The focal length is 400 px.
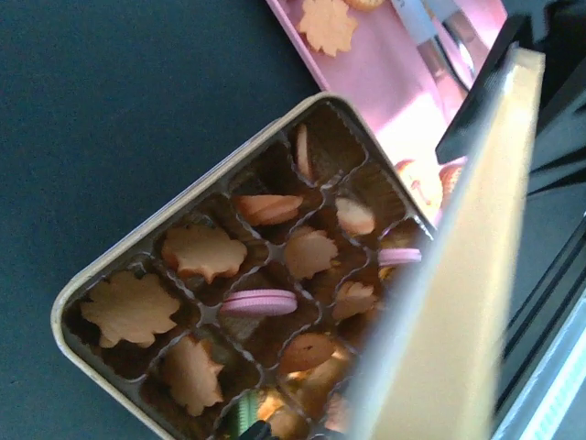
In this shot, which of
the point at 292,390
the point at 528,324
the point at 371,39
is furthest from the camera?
the point at 528,324

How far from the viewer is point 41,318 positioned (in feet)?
0.679

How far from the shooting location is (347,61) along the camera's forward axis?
0.924ft

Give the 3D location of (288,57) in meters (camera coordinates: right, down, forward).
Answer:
(-0.002, -0.109, 0.270)

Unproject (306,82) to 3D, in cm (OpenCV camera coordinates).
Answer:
(1.0, -9.4, 27.5)

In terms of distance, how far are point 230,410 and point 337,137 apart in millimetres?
154

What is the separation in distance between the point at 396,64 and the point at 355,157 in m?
0.118

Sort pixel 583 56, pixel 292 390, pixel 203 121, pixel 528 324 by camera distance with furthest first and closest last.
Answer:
1. pixel 528 324
2. pixel 203 121
3. pixel 292 390
4. pixel 583 56

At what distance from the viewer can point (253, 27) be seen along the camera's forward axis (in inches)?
10.25

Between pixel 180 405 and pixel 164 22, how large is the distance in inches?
8.13

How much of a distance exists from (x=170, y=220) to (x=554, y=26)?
0.669 ft

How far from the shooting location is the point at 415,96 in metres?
0.309

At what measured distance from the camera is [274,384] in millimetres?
203

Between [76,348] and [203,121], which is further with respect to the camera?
[203,121]

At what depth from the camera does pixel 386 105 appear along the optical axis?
0.973 ft

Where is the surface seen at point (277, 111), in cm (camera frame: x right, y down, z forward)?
(-0.9, -7.1, 26.5)

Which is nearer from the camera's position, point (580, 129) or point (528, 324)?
point (580, 129)

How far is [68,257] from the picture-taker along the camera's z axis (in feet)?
0.698

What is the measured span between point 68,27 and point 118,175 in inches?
3.11

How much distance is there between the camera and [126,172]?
22.6 centimetres

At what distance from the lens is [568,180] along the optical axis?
0.578 feet

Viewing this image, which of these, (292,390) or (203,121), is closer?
(292,390)

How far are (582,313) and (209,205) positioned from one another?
1.381 feet
